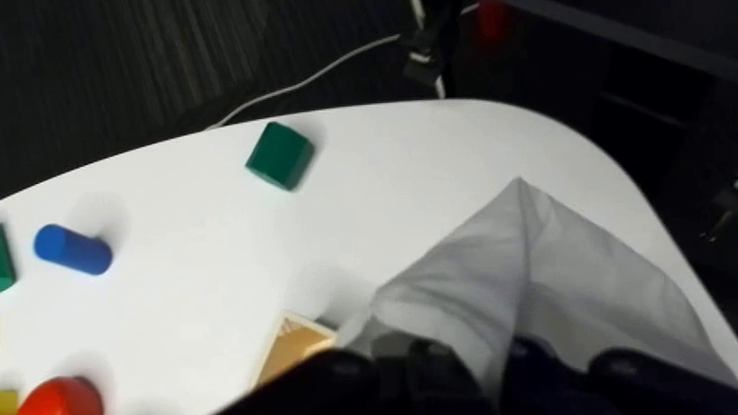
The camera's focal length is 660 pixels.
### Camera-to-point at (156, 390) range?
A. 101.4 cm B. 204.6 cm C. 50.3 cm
C

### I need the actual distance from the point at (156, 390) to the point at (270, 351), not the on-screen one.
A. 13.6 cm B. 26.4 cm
A

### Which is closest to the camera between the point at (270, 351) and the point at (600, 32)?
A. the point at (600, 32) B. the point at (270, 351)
A

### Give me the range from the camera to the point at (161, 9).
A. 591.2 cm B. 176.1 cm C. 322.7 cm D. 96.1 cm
B

